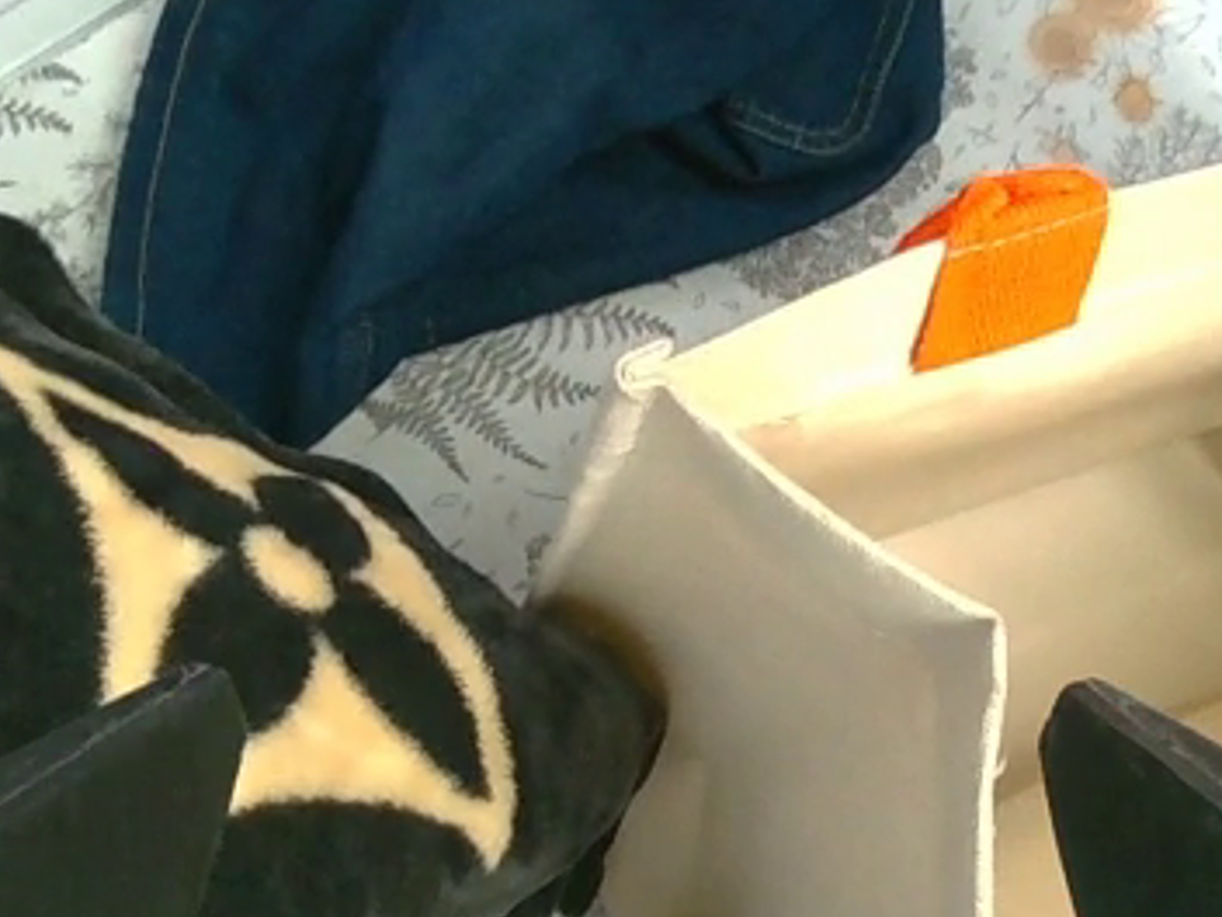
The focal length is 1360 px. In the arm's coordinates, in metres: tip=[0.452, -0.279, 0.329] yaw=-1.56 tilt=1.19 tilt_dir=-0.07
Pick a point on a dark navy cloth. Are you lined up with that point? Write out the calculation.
Dark navy cloth: at (484, 78)
Where the gripper would land if it went straight down: (494, 834)
Error right in the image ≈ -0.007 m
Error up in the image ≈ 0.234 m
Image right, in the arm's axes = (cos(yaw), sin(yaw)) = (cos(-1.56), sin(-1.56)) = (0.011, -1.000)
Image up, in the arm's axes = (-sin(yaw), cos(yaw)) = (1.000, 0.011)
Move = error right × image right + error up × image up = -0.007 × (0.011, -1.000) + 0.234 × (1.000, 0.011) = (0.234, 0.010) m
New position = tip + move = (0.452, -0.279) + (0.234, 0.010) = (0.686, -0.269) m
Distance to move = √(0.234² + 0.010²) = 0.234 m
Lined up (within 0.02 m)? 0.234 ≥ 0.02, so no
